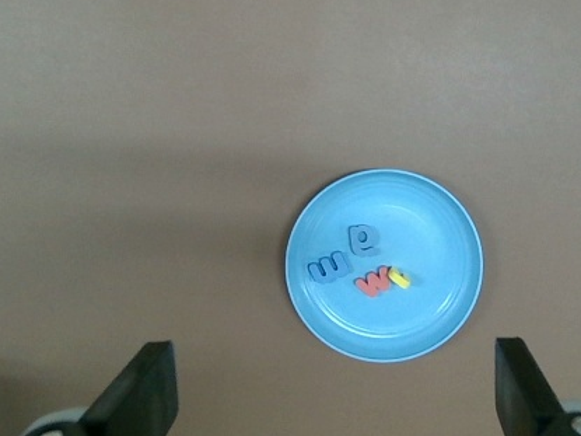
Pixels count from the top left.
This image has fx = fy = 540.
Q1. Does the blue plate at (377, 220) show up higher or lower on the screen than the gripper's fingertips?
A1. higher

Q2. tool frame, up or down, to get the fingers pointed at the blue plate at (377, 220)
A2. down

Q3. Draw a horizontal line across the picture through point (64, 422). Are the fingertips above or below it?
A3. above

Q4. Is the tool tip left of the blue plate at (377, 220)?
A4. yes

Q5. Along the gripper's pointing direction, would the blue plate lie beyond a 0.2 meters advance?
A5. yes

